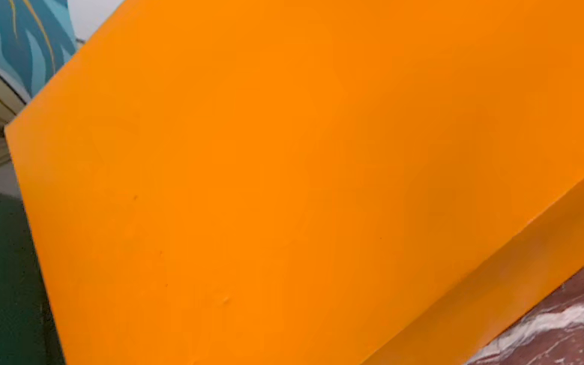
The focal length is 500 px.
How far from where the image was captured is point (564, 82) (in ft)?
0.545

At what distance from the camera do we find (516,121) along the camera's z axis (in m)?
0.172

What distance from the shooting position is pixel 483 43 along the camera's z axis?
0.190m

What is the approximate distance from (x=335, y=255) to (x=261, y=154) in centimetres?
6.1

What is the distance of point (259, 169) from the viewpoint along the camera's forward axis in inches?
9.24

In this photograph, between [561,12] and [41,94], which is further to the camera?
[41,94]

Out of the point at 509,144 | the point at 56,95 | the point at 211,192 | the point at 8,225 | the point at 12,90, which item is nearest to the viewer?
the point at 509,144

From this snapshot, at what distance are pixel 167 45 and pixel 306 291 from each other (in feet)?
0.520

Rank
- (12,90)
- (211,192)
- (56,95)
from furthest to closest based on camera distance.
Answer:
(12,90)
(56,95)
(211,192)

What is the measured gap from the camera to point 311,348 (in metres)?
0.192

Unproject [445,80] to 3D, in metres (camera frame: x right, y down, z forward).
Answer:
(0.061, -0.037, 0.194)

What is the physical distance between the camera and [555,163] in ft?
0.521

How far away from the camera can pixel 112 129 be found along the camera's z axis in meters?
0.302

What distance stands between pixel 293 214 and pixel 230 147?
0.050m

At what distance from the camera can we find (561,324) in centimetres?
24.1

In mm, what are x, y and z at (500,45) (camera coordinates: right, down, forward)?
(79, -49, 185)

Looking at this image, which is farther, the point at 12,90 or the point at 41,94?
the point at 12,90

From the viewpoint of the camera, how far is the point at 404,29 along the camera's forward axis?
213 mm

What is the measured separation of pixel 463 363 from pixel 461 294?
11.2 centimetres

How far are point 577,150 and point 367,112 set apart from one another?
0.085 meters

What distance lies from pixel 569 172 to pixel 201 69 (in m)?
0.187

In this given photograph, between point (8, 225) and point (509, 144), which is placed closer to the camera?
point (509, 144)

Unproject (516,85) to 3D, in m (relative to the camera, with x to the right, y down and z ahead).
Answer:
(0.082, -0.034, 0.176)
